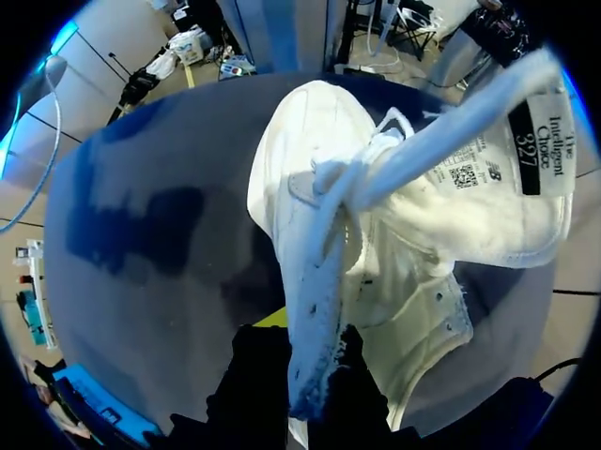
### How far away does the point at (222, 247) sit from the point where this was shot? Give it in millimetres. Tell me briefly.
The camera sees the point at (222, 247) at a depth of 197 millimetres.

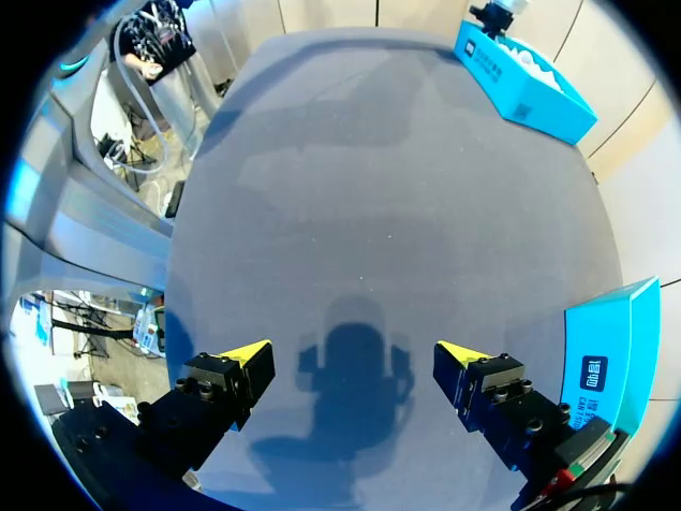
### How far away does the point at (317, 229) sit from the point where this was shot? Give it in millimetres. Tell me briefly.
The camera sees the point at (317, 229) at a depth of 285 millimetres.

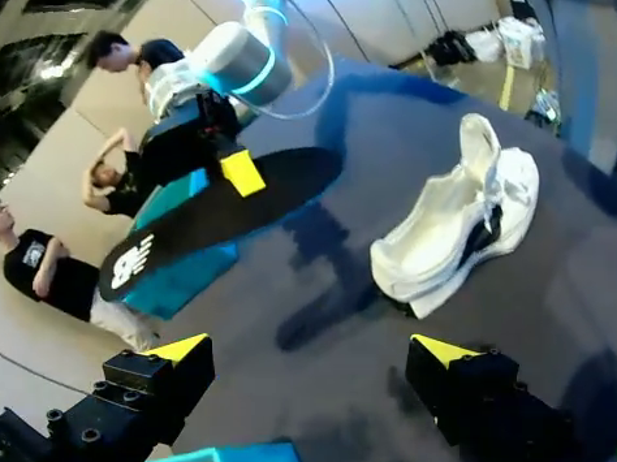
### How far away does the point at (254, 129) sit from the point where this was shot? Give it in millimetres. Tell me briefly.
The camera sees the point at (254, 129) at a depth of 1006 millimetres.

